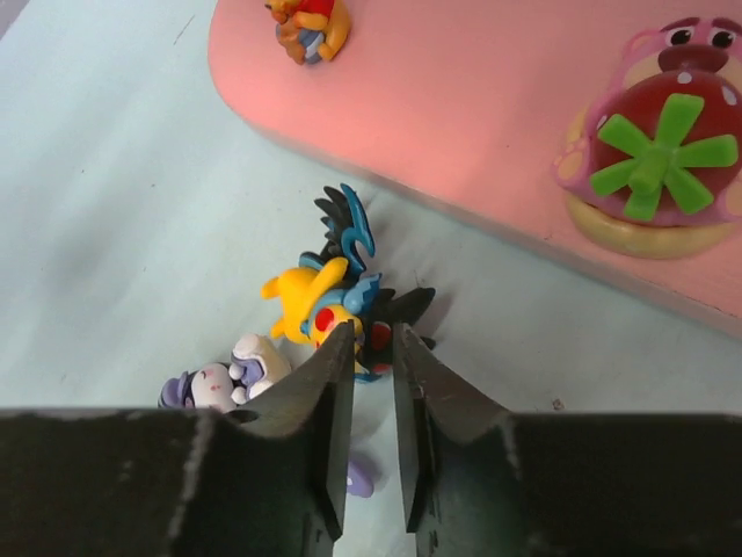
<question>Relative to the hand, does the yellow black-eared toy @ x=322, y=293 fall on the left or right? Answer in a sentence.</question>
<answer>The lateral correction needed for the yellow black-eared toy @ x=322, y=293 is to the left.</answer>
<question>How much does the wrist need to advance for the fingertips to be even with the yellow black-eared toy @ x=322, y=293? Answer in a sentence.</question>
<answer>In the gripper's forward direction, the gap from the tips to the yellow black-eared toy @ x=322, y=293 measures 1.8 cm.</answer>
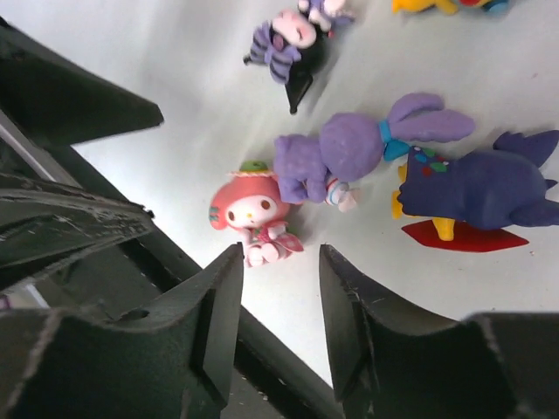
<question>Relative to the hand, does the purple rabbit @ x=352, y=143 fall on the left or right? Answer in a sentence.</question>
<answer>The lateral correction needed for the purple rabbit @ x=352, y=143 is to the right.</answer>
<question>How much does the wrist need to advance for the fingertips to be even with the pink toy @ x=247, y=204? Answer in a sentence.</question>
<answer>In the gripper's forward direction, the gap from the tips to the pink toy @ x=247, y=204 measures 3.9 cm.</answer>
